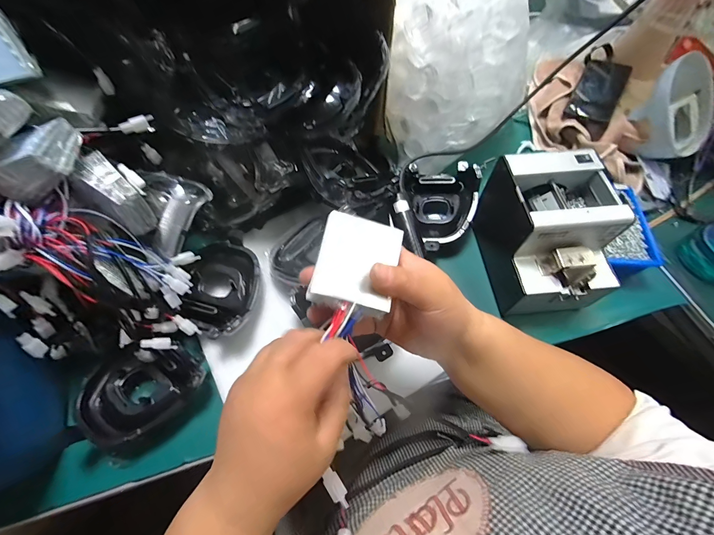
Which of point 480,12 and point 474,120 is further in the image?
point 474,120

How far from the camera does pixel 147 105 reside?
415 millimetres

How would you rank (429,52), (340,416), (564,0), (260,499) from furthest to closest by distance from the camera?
(564,0)
(429,52)
(340,416)
(260,499)

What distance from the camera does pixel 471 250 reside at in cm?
51.4

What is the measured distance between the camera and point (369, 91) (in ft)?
1.513

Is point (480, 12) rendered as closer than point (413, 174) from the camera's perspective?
Yes

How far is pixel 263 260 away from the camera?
1.540 feet

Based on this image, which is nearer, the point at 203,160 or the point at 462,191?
the point at 203,160

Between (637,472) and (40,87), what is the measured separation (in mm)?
657

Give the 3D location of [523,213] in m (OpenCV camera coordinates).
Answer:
(0.201, -0.065, 0.382)

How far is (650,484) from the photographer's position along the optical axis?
213 mm

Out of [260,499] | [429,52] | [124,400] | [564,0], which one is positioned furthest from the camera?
[564,0]

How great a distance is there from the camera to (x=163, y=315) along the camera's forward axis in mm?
412

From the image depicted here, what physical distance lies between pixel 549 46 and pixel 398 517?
977 millimetres

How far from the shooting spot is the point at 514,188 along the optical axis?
0.399m

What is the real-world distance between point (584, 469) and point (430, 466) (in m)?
0.142

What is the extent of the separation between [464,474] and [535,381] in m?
0.107

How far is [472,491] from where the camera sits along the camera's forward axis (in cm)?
26.6

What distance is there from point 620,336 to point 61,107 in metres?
0.912

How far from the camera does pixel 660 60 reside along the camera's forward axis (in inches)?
24.03

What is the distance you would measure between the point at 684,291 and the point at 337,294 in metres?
0.567

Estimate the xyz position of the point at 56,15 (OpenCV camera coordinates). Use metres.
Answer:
(-0.327, -0.275, 0.345)

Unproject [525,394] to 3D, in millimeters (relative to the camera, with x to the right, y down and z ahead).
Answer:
(144, 109, 272)
